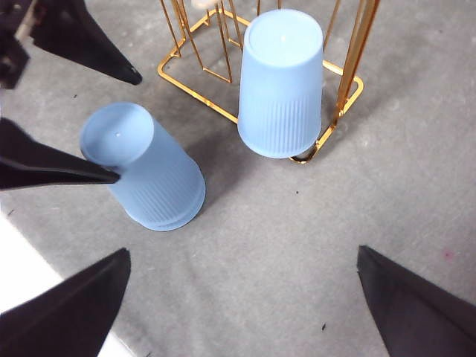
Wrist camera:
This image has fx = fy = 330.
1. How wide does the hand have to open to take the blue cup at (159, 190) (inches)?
approximately 2.6 in
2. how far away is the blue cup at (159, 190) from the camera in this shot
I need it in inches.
approximately 11.0 in
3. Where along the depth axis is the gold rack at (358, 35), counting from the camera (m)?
approximately 0.259 m
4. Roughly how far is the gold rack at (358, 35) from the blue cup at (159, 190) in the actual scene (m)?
approximately 0.199 m
